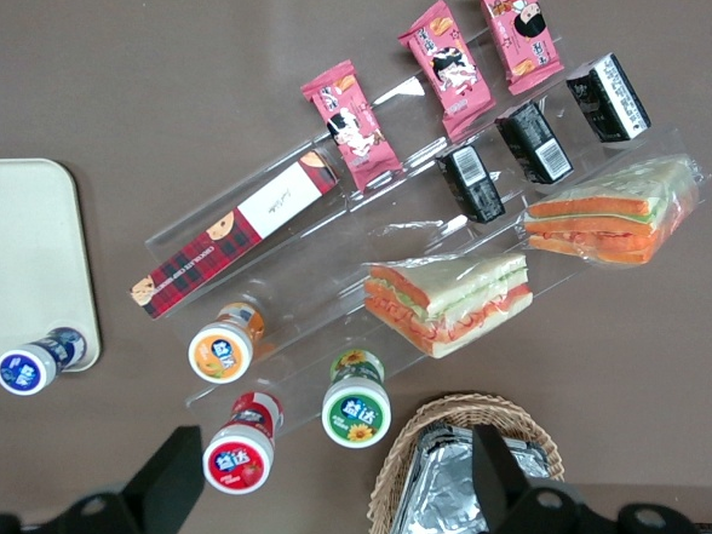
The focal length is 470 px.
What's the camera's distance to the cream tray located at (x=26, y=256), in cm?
58.3 cm.
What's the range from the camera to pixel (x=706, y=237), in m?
0.562 m.
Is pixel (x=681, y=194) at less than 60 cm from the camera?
Yes.
